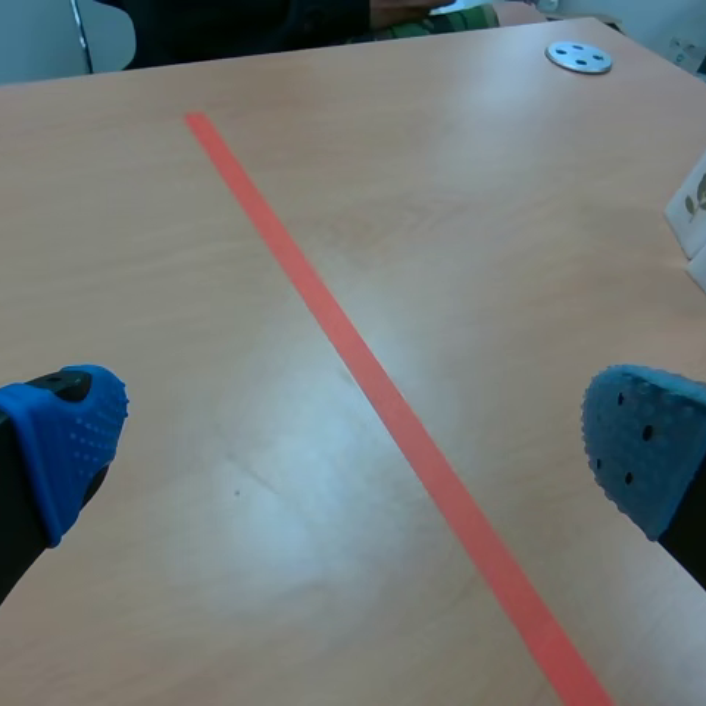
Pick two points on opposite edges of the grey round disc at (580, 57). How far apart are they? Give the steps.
True size ≈ 6.7 cm
Edge pixels: (545, 52), (611, 63)
Apparent size = √((611 - 545)² + (63 - 52)²) = 67 px
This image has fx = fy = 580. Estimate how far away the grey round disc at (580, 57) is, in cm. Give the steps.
Distance from the camera = focal length · true size / apparent size = 580 · 6.7 / 67 = 58.0 cm
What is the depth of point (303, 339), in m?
0.34
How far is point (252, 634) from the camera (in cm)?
24.3
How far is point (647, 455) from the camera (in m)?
0.09
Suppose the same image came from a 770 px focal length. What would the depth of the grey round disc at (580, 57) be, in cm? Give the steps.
Distance from the camera = focal length · true size / apparent size = 770 · 6.7 / 67 = 77.0 cm
